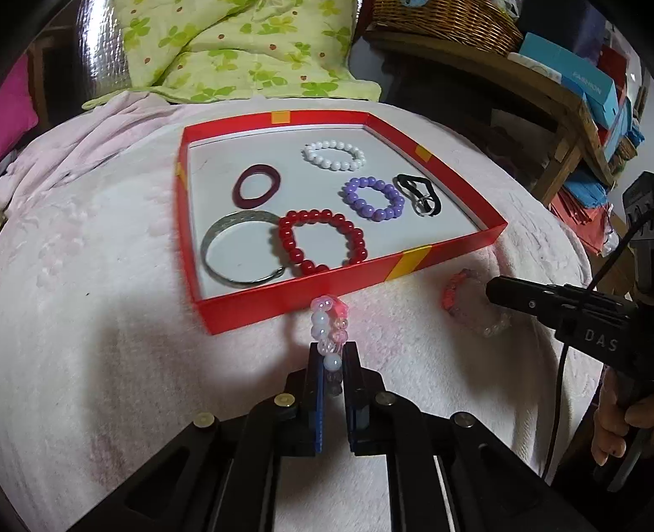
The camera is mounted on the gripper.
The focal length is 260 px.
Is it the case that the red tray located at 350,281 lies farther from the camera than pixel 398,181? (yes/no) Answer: No.
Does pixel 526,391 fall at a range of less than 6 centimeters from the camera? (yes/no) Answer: No.
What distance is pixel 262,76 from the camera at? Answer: About 54.5 centimeters.
